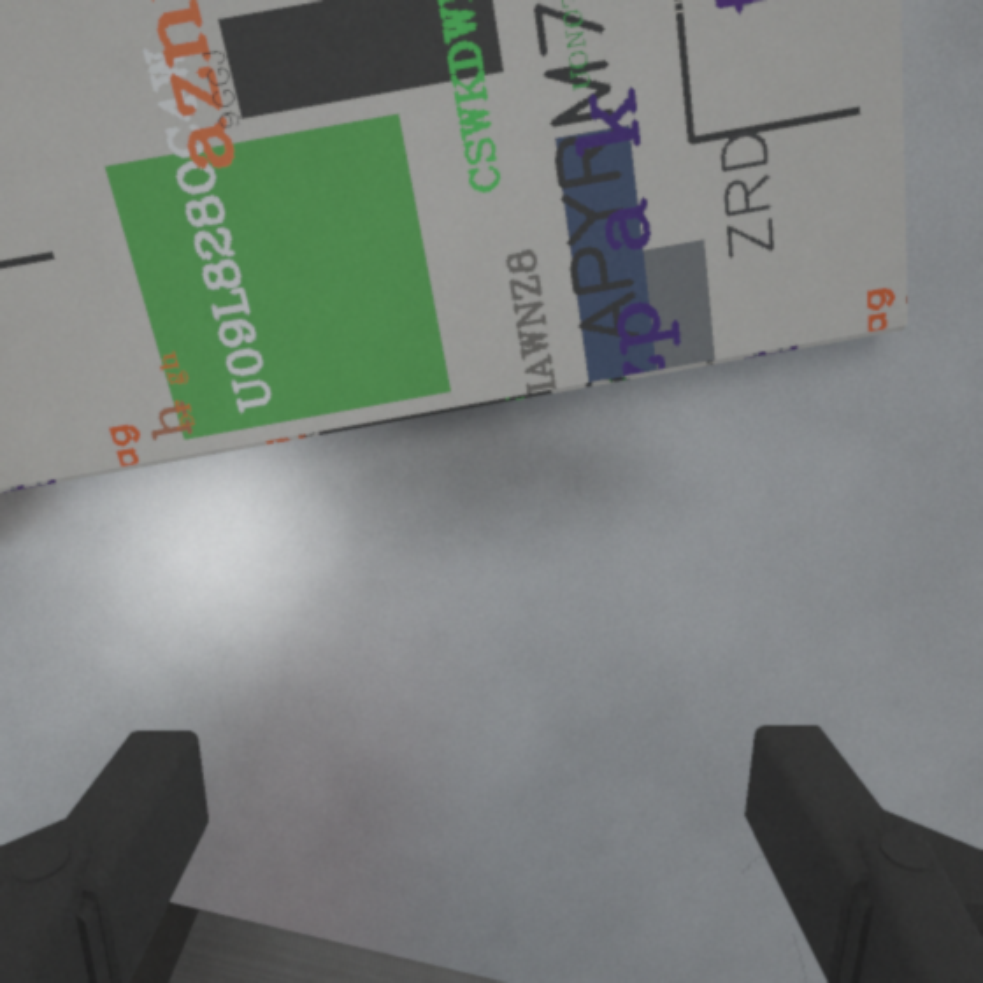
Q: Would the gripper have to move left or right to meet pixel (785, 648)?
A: right
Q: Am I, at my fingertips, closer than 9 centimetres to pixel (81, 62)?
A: no
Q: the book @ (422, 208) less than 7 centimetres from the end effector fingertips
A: no
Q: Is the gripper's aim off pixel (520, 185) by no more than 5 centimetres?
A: no
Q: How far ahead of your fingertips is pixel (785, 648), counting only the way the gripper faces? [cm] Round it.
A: 7 centimetres
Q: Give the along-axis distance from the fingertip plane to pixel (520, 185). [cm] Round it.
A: 6 centimetres
